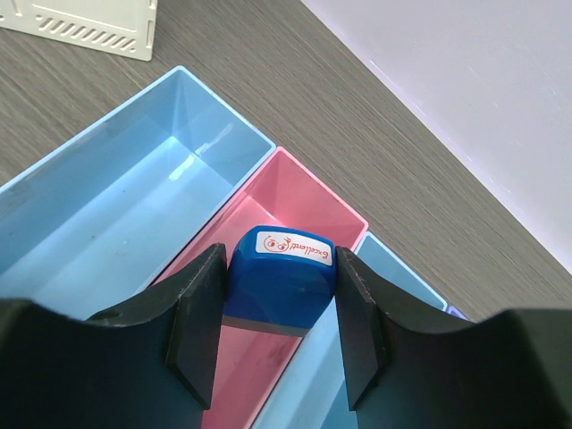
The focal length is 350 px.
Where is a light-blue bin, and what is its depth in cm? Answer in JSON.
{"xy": [98, 216], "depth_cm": 21.9}
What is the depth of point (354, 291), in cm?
10.6
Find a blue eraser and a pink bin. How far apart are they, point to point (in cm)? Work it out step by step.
Blue eraser: at (282, 267), depth ≈ 12.0 cm
Pink bin: at (282, 196), depth ≈ 24.2 cm
Offset in the image plane ≈ 3.1 cm
Depth offset = 24.2 − 12.0 = 12.2 cm
Total distance = √(offset in the image plane² + depth offset²) = √(3.1² + 12.2²) = 12.6 cm
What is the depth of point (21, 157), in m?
0.21
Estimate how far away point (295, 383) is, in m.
0.23
